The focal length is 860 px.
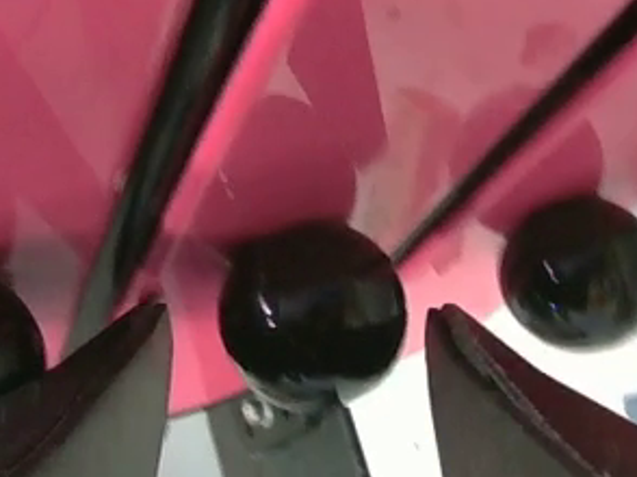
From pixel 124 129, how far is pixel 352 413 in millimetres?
234

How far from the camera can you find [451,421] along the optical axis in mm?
119

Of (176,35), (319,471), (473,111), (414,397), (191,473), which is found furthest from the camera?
(191,473)

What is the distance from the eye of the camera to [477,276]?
0.184 metres

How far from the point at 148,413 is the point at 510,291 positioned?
0.253 feet

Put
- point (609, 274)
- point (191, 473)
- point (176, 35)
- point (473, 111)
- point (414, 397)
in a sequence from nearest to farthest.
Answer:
point (176, 35)
point (473, 111)
point (609, 274)
point (414, 397)
point (191, 473)

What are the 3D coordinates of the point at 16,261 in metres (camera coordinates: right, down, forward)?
(-0.041, 0.003, 0.115)

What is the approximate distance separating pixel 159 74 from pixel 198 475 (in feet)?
1.294

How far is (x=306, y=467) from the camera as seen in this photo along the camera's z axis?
0.347m

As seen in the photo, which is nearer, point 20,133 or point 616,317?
point 20,133

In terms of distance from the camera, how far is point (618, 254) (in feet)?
0.506

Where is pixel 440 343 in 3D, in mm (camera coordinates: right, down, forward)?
(18, 15, 126)

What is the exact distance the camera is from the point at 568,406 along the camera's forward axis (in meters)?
0.095

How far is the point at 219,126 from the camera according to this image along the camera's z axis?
0.101 metres

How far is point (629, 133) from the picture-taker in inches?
5.62

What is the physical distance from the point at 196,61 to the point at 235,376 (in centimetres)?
10.1

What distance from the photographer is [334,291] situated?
0.409 feet

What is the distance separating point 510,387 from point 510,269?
0.066 m

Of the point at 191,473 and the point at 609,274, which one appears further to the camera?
the point at 191,473

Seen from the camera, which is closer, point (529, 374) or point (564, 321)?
point (529, 374)

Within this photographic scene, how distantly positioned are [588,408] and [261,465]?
1.003 feet

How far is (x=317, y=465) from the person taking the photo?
340 millimetres

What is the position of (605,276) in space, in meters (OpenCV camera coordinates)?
(0.052, 0.007, 0.154)
